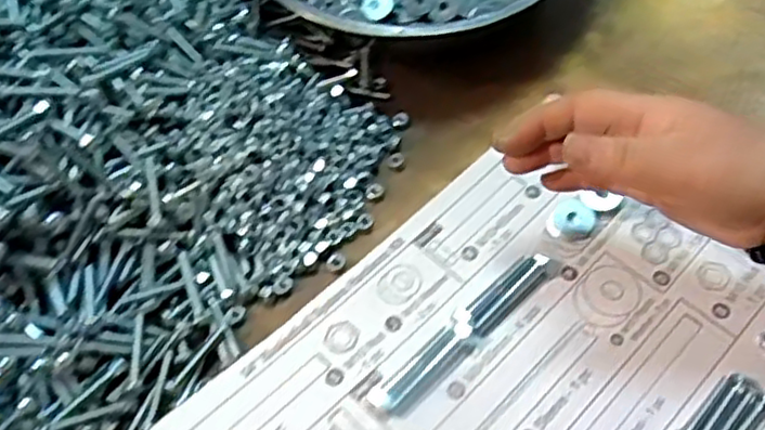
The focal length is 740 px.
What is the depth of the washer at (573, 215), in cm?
42.1
